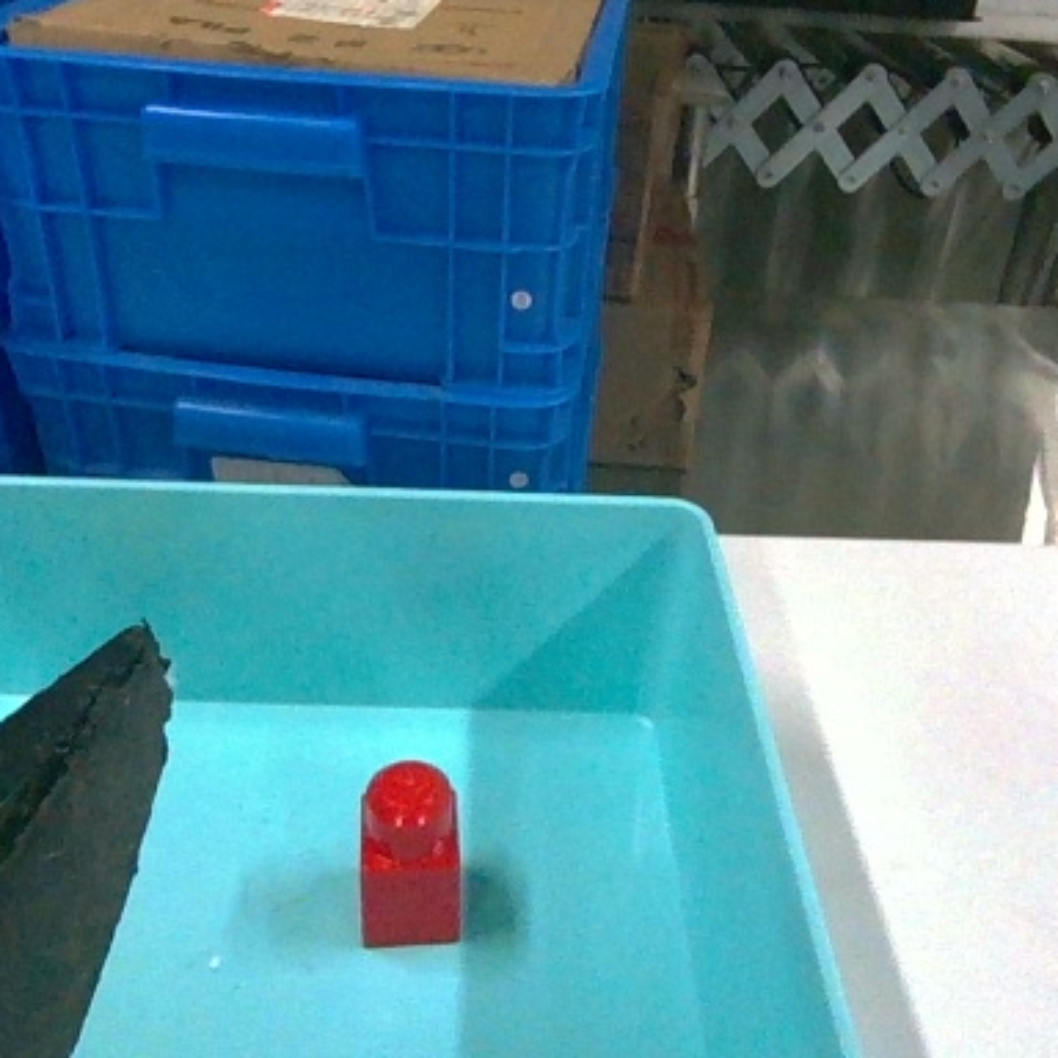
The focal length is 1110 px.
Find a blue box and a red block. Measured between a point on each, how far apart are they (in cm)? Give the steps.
Blue box: pixel (544, 646), depth ~ 42.3 cm
Red block: pixel (409, 858), depth ~ 33.3 cm
Gap in the image plane ~ 6.3 cm
Depth gap = 42.3 - 33.3 = 9.0 cm
Total distance = sqrt(gap in the image plane**2 + depth gap**2) = sqrt(6.3**2 + 9.0**2) = 11.0 cm
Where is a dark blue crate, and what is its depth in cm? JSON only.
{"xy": [398, 230], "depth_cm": 53.7}
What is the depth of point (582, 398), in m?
0.682
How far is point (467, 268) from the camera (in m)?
0.545
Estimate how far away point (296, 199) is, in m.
0.535
